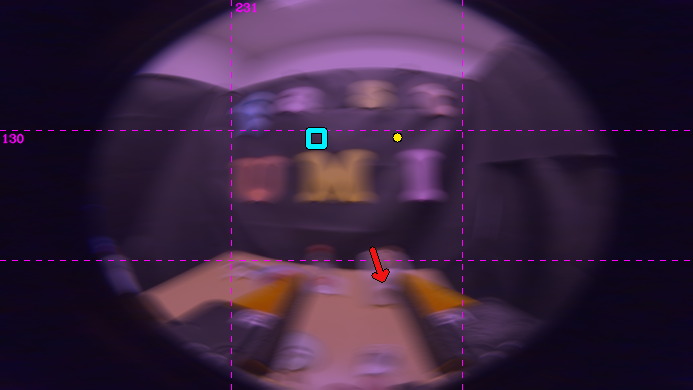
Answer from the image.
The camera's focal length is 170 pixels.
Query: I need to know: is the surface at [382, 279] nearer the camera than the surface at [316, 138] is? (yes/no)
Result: Yes.
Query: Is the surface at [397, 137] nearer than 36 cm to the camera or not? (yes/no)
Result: No.
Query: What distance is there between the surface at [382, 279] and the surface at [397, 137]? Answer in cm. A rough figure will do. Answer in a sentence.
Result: The distance from the surface at [382, 279] to the surface at [397, 137] is 75 cm.
